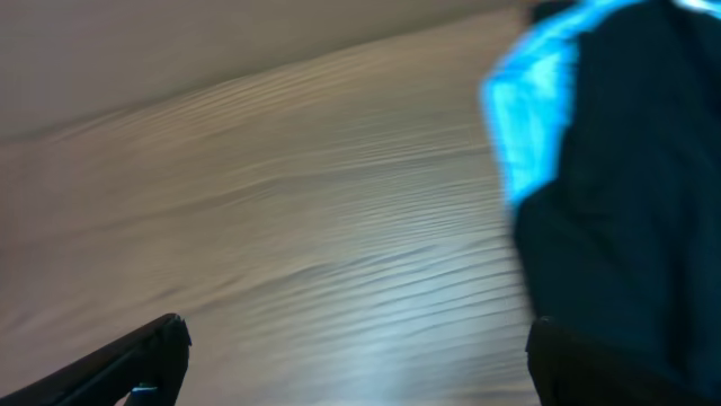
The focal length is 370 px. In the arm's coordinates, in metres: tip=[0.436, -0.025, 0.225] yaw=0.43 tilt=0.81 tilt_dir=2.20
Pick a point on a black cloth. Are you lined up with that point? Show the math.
Black cloth: pixel (616, 227)
Where the gripper would land if it went straight down: (413, 338)
Gap right in the picture ≈ 0.160 m
Gap up in the picture ≈ 0.080 m
Picture right, in the arm's axes = (cos(yaw), sin(yaw)) = (cos(0.43), sin(0.43)) = (0.909, 0.417)
Picture up, in the arm's axes = (-sin(yaw), cos(yaw)) = (-0.417, 0.909)
Move = gap right × picture right + gap up × picture up = 0.160 × (0.909, 0.417) + 0.080 × (-0.417, 0.909) = (0.112, 0.139) m
Goal = tip + move = (0.436, -0.025) + (0.112, 0.139) = (0.548, 0.114) m
Length of the move = √(0.112² + 0.139²) = 0.179 m
Lined up (within 0.02 m)? 0.179 ≥ 0.02, so no
